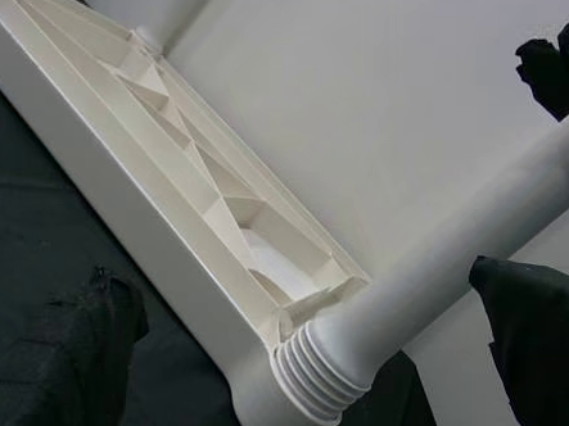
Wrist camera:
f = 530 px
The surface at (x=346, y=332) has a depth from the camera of 27 cm.
